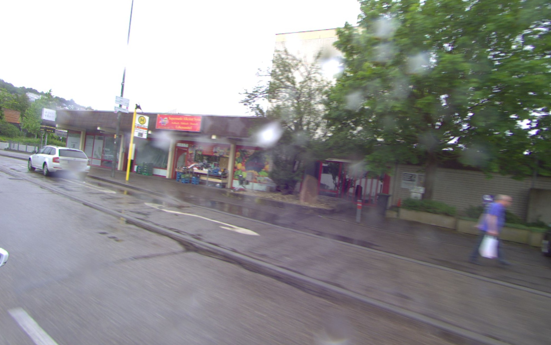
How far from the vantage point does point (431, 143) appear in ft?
40.8

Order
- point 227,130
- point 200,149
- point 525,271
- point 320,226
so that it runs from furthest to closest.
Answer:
point 200,149, point 227,130, point 320,226, point 525,271

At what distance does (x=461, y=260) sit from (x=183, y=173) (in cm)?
1603

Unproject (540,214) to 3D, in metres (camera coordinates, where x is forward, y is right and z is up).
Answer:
(14.93, 13.95, -2.12)

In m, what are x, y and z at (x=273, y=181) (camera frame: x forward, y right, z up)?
(16.13, -0.15, -0.49)

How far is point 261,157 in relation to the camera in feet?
57.4

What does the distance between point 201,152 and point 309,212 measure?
34.4 ft

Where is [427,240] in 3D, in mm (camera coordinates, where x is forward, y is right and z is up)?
(9484, 5072, -2198)

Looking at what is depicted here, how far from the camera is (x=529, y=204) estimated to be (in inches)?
598

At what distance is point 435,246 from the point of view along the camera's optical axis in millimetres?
8505

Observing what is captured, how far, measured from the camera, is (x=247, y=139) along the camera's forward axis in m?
15.7

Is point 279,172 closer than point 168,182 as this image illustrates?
Yes

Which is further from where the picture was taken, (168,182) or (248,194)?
(168,182)

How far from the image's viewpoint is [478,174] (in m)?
16.9

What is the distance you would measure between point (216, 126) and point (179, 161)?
6.18 meters

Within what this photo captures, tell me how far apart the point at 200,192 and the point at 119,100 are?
23.1ft

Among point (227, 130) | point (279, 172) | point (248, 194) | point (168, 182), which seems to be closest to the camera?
point (279, 172)

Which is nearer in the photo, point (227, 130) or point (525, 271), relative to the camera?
point (525, 271)

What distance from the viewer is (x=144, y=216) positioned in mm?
7950

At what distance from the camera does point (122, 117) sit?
19.6 metres

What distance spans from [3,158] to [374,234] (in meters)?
25.7

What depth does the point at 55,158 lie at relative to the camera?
44.7 feet

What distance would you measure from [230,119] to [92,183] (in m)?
7.40
